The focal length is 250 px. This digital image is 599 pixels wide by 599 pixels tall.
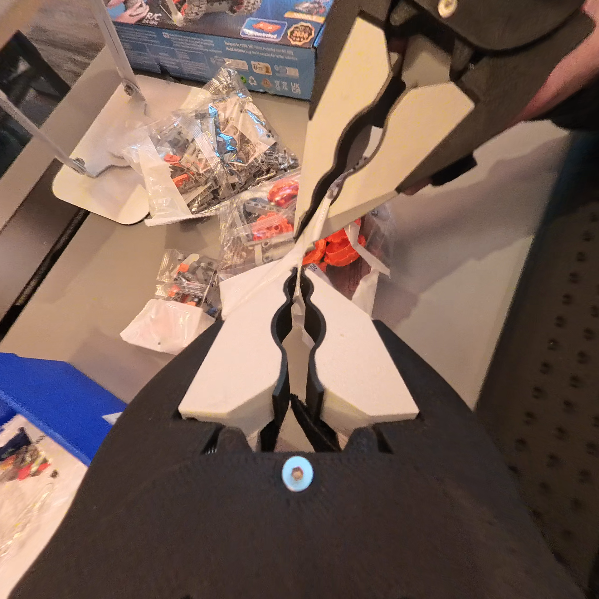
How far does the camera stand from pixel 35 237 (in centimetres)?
33.9

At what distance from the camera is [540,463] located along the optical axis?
196mm

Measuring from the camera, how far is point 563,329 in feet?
0.71

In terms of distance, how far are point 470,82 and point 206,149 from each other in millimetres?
265

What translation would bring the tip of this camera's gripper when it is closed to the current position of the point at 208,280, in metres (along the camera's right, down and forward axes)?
(-0.095, -0.004, 0.110)

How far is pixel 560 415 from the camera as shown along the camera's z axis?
20.1 cm

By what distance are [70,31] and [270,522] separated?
280.3cm

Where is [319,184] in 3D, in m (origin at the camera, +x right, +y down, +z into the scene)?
(0.011, -0.062, 0.136)

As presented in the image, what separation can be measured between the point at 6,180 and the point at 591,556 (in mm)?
761

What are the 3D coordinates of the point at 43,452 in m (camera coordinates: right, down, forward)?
(-0.236, 0.141, 0.231)

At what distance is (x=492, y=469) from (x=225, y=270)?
0.23 metres

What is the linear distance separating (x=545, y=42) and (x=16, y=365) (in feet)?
1.29

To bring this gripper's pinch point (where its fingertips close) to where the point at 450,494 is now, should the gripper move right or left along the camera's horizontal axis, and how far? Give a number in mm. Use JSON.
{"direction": "right", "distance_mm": 28}

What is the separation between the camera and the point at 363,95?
4.50 inches

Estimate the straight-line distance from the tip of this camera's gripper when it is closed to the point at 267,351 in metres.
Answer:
0.08

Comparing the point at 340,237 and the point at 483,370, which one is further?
the point at 483,370

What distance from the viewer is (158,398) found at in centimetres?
6.8

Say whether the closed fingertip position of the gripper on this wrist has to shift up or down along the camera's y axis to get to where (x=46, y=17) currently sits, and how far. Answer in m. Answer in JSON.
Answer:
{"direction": "up", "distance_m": 1.889}

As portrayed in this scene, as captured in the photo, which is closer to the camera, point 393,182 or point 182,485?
point 182,485

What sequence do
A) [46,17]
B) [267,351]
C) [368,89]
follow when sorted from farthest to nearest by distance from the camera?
[46,17]
[368,89]
[267,351]

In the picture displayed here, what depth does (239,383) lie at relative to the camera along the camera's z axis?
7.2 cm

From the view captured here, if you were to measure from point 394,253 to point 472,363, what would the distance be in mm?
130

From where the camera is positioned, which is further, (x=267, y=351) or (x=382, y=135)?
(x=382, y=135)

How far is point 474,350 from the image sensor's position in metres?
0.24

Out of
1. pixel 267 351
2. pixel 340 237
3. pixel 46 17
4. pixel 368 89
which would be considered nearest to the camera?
pixel 267 351

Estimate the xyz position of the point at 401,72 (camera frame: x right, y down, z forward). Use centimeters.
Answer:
(4.9, -10.9, 12.1)

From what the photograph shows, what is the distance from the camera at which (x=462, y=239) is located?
26.6 centimetres
